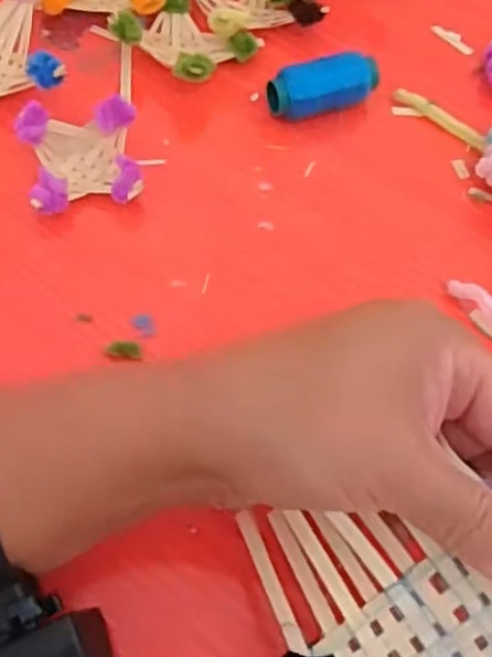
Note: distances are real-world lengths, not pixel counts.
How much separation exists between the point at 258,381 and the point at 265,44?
251 millimetres

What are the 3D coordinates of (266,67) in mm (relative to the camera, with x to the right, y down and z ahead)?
(10, -142, 397)

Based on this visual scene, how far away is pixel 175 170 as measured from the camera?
1.189 ft

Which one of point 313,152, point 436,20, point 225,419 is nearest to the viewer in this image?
point 225,419

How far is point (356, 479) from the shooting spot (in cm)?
21.3

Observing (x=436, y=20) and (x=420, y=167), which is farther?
(x=436, y=20)

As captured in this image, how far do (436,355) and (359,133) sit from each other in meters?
0.192

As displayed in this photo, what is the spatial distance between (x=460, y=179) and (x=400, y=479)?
20.9 cm

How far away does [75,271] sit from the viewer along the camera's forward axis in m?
0.336

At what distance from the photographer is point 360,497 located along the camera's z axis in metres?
0.213

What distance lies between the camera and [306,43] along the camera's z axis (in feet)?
1.335

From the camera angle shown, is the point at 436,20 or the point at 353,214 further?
the point at 436,20

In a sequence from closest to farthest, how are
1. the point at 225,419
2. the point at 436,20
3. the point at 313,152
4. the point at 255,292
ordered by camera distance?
the point at 225,419 → the point at 255,292 → the point at 313,152 → the point at 436,20

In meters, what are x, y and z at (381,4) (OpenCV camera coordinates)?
(0.077, -0.188, 0.431)

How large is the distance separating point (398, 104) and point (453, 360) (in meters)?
0.208

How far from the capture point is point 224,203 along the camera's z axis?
35.7 cm

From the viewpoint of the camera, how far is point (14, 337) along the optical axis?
0.313 metres

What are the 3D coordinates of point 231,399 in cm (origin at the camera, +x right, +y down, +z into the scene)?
(-0.5, 2.0, 21.5)

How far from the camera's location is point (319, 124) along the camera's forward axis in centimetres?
38.6

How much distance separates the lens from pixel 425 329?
230 millimetres

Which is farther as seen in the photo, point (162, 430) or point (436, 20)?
point (436, 20)

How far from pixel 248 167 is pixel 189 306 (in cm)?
8.4

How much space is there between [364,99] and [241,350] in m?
0.223
